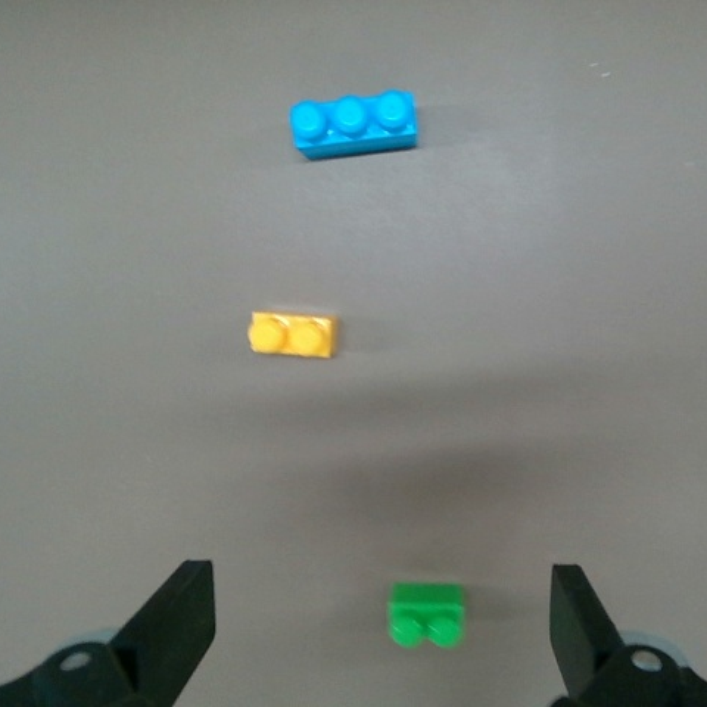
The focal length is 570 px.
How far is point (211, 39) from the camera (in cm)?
46.2
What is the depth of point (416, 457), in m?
0.51
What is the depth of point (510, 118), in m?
0.47
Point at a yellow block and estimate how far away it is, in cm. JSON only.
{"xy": [277, 332], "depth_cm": 44.8}
